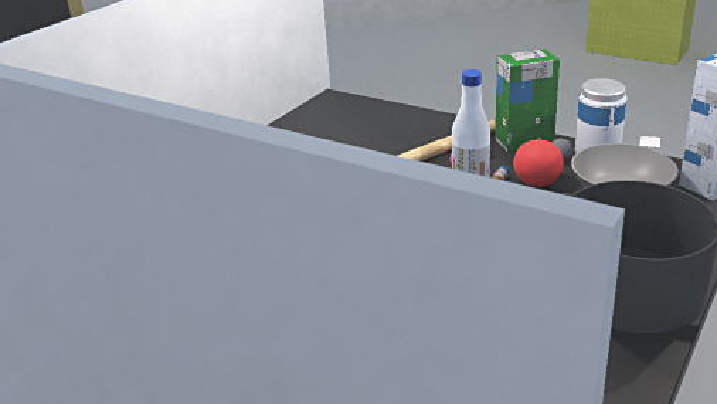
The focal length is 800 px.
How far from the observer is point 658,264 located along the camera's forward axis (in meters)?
0.96

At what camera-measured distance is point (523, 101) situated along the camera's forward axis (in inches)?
56.27

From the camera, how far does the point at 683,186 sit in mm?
1322

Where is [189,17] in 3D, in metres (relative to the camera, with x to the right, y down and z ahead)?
(-0.291, -0.318, 1.385)

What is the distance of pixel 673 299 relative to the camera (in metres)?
0.99

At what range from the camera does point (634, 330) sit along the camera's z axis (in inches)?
40.01

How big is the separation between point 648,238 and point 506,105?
1.296ft

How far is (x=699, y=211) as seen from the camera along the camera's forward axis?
1.07 m

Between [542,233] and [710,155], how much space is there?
3.150ft

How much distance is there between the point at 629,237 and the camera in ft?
3.82

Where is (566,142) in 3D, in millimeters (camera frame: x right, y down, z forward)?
(370, -106, 1404)

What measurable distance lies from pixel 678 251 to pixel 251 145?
815 mm

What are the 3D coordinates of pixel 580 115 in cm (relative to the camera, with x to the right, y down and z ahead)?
(39.4, -15.3, 139.9)

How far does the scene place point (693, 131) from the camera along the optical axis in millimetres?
1268

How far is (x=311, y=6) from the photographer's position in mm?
1670
